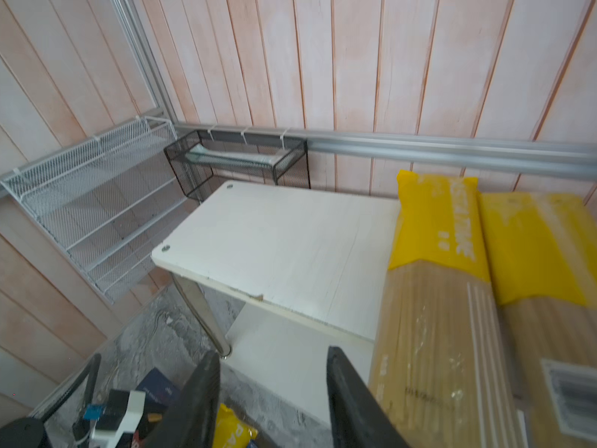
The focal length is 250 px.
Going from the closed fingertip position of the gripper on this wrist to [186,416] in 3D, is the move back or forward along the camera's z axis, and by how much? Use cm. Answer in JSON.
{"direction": "back", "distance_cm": 3.2}

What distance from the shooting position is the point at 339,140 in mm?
459

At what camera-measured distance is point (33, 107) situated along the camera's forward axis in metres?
0.451

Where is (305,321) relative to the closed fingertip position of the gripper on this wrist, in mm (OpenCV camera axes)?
(17, 39, 150)

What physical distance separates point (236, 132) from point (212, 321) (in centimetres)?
38.2

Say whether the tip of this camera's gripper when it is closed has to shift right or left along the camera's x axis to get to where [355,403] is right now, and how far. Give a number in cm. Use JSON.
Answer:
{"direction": "right", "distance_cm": 2.7}

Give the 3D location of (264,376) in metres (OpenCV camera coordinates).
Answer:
(-0.067, 0.271, 0.474)

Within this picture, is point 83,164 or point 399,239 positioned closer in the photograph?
point 399,239

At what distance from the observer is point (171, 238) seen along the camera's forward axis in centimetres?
35.5

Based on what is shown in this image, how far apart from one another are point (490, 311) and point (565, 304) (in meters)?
0.044

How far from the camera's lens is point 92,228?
1.932 feet

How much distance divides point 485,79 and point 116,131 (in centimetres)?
72.1

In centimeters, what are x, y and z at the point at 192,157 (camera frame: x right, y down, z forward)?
(-24.1, -14.1, 53.8)

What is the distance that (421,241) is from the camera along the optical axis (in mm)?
257

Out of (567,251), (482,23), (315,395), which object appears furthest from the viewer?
(315,395)

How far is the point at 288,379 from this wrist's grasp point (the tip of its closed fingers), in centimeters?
43.3

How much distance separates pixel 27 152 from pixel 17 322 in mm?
367

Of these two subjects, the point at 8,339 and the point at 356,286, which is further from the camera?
the point at 8,339

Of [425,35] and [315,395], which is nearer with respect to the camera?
[425,35]

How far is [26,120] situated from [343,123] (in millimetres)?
639

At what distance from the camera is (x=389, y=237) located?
1.008ft

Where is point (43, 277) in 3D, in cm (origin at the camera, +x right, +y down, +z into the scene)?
(-60.5, 12.0, 52.8)

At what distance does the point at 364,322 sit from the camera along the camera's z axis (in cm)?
23.3

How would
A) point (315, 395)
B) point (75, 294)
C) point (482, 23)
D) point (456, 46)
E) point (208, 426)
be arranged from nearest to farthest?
point (208, 426)
point (482, 23)
point (456, 46)
point (315, 395)
point (75, 294)

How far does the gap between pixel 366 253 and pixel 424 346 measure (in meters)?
0.116

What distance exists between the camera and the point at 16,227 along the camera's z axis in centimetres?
46.9

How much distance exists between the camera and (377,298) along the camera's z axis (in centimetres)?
24.9
